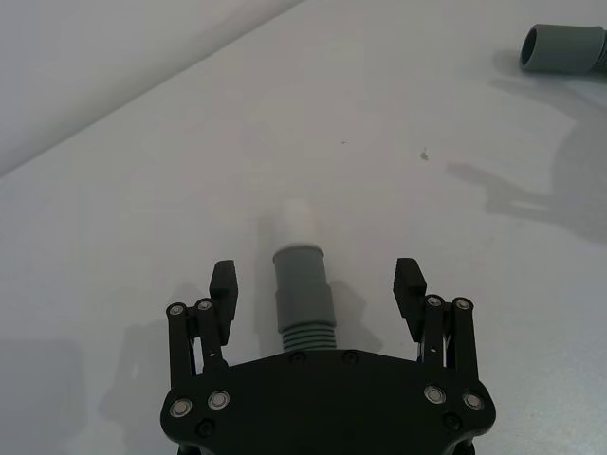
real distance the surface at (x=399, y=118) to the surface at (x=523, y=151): 3.2 inches
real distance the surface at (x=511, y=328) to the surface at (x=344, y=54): 8.6 inches
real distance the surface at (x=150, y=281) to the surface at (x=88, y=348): 1.5 inches
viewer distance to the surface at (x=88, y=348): 6.5 inches
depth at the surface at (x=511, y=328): 7.2 inches
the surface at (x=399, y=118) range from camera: 10.0 inches
